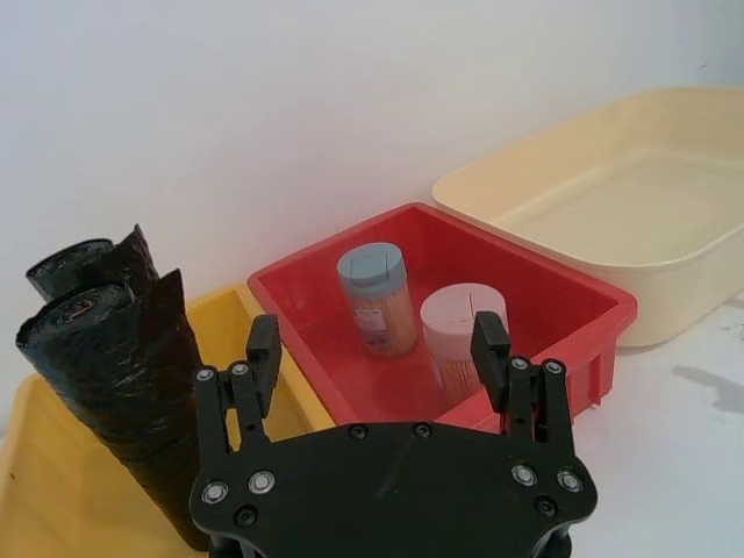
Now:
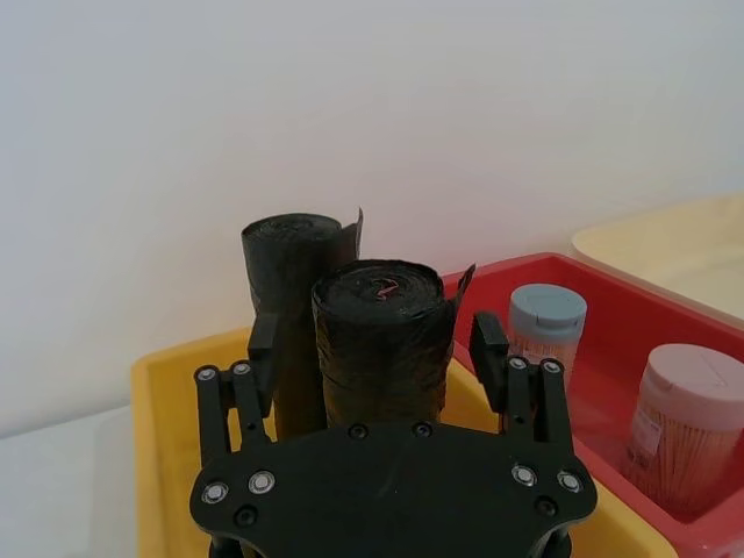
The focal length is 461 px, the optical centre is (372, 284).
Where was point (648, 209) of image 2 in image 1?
[539, 131]
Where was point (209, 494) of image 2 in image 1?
on the gripper
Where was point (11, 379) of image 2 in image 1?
out of view
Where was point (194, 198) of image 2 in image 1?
[51, 230]
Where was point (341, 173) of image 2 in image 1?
[184, 176]
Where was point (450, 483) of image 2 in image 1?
on the gripper
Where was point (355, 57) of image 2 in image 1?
[158, 68]
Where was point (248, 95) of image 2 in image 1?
[66, 130]
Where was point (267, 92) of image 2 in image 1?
[84, 122]
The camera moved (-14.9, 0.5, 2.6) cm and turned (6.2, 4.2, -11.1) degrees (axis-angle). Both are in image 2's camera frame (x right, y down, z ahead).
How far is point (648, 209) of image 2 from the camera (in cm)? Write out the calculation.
In image 1: (539, 131)
Lens distortion: small
With the camera's turn undone = (539, 131) rotated by (-6.2, -4.2, 11.1) degrees = (518, 217)
Shift in x = 518 − 648 = -130 px
Pixels from centre = 518 − 372 = 146 px
Depth = (focal length × move right − pixels from centre × move ahead) ÷ shift = (461 × (-14.9) − 146 × 2.6) ÷ (-130) = (-6868.9 − 379.6) ÷ (-130) = -7248.5 ÷ (-130) = 55.8 cm
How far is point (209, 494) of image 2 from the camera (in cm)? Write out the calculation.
In image 1: it moves with the camera, so can't triangulate
Estimated depth ≈ 9.8 cm
